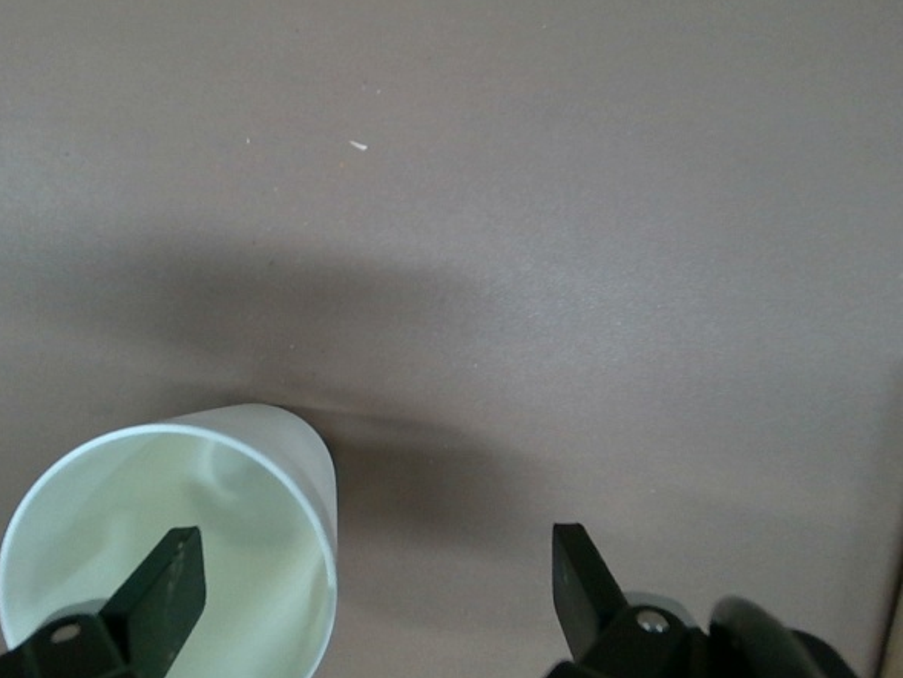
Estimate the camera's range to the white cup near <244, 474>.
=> approximately 21.3cm
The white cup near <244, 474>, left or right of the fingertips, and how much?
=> left by 5.1cm
